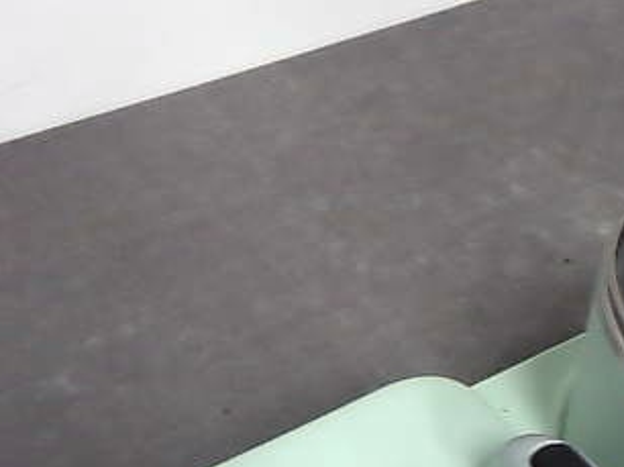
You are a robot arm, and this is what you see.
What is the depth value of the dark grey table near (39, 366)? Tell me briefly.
In camera coordinates, the dark grey table near (39, 366) has a depth of 48.9 centimeters.
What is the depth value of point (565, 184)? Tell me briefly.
In camera coordinates, point (565, 184) has a depth of 60.1 centimeters.
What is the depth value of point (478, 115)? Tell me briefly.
In camera coordinates, point (478, 115) has a depth of 66.4 centimeters.
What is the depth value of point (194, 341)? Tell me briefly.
In camera coordinates, point (194, 341) has a depth of 50.0 centimeters.
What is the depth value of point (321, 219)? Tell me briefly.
In camera coordinates, point (321, 219) has a depth of 57.8 centimeters.
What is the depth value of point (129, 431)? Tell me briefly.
In camera coordinates, point (129, 431) has a depth of 45.4 centimeters.
